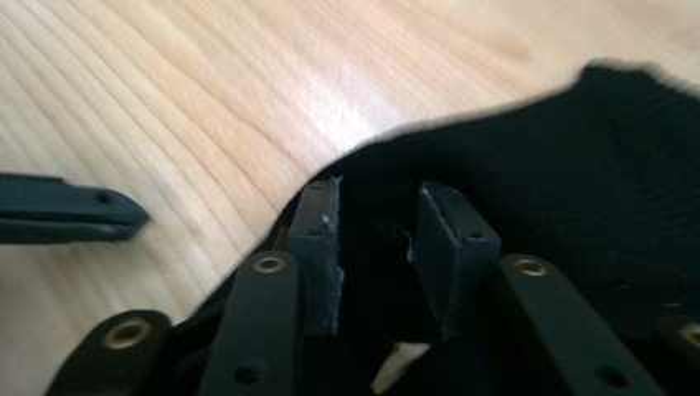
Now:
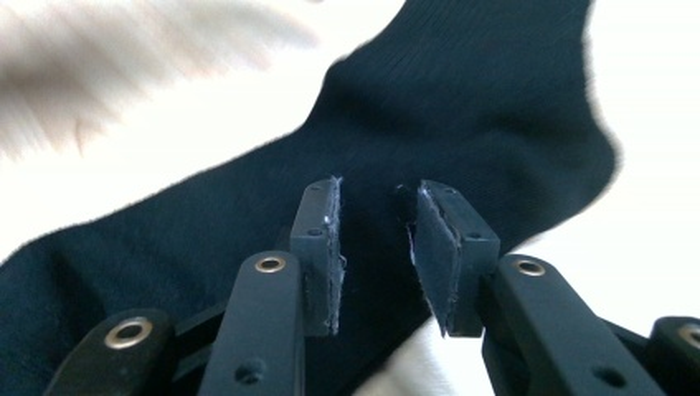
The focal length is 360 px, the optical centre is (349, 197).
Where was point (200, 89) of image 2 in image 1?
out of view
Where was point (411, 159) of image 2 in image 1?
moved
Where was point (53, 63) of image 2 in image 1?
out of view
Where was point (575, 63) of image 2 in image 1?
out of view
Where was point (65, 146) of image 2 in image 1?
out of view
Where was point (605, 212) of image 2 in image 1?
out of view
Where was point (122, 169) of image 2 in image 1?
out of view
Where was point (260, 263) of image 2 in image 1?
on the gripper
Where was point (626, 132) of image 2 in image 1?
out of view
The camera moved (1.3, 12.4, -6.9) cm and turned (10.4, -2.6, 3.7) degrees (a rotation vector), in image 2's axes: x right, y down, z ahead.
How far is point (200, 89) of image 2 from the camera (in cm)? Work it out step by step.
Same point in image 1: out of view, so can't triangulate
Depth ≈ 15.5 cm
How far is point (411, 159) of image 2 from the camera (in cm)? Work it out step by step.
Same point in image 1: it moved, so can't triangulate
Depth ≈ 12.4 cm
